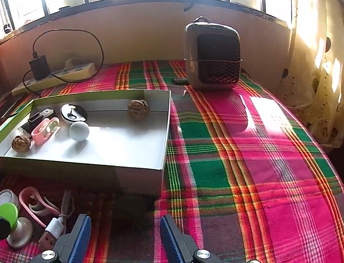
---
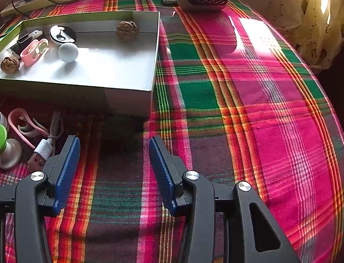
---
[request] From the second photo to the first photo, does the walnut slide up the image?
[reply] no
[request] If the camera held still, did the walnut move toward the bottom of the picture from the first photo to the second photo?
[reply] no
